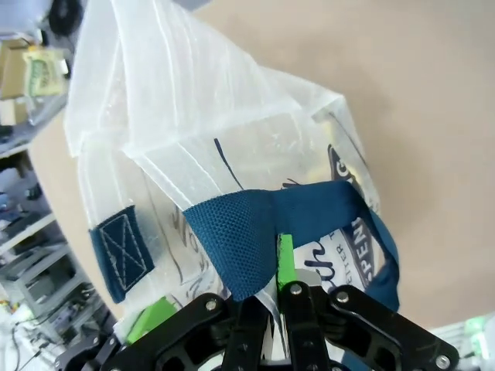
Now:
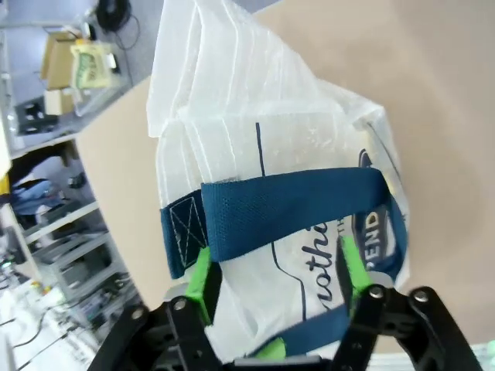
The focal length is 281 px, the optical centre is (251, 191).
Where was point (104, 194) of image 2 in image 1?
[60, 205]
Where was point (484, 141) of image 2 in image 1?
[444, 127]
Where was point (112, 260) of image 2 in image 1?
[76, 271]
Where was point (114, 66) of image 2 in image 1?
[66, 71]
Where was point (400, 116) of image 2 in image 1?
[356, 107]
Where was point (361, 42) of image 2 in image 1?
[315, 34]
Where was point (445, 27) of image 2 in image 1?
[401, 16]
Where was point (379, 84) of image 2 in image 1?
[334, 76]
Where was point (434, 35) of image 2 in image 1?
[390, 24]
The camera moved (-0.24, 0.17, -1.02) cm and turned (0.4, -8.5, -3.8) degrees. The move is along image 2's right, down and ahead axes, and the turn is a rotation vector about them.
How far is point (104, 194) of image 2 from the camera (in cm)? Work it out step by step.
Match in image 1: (60, 205)
Lens distortion: too large to triangulate
Depth ≈ 59.6 cm
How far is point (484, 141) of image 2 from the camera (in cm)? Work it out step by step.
Match in image 1: (444, 127)
Lens distortion: too large to triangulate
Depth ≈ 25.8 cm
